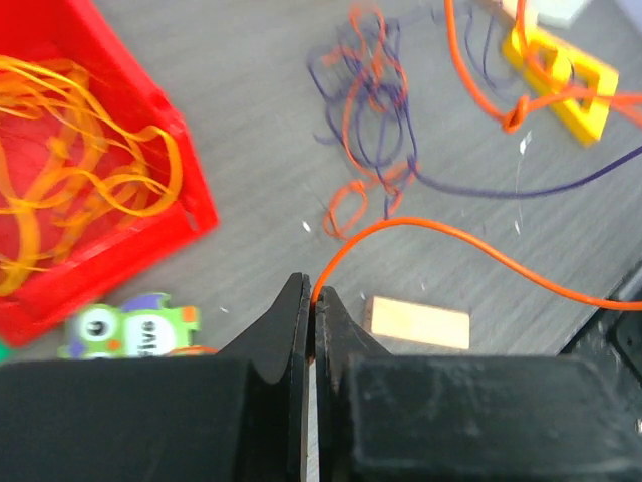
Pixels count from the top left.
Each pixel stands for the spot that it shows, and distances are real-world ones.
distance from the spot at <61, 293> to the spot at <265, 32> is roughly 24.9 cm
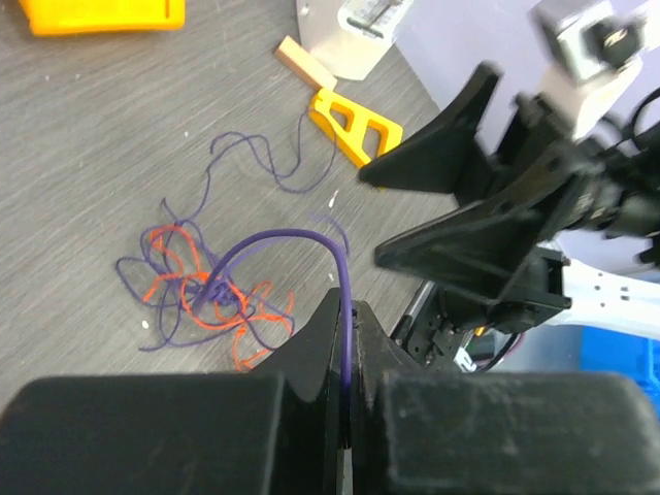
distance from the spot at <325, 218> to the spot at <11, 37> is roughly 29.8 cm
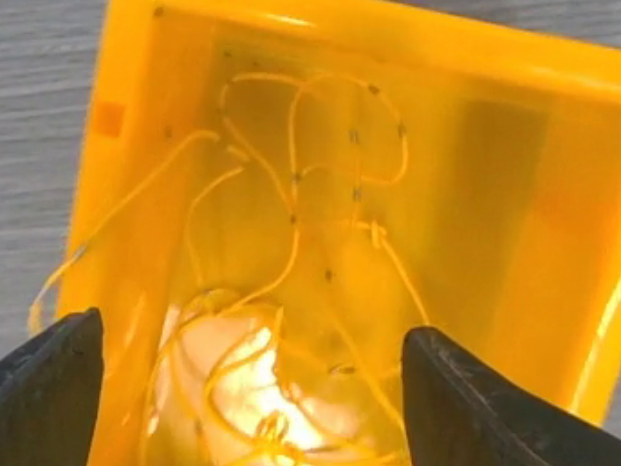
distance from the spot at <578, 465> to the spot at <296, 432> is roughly 17.6 cm
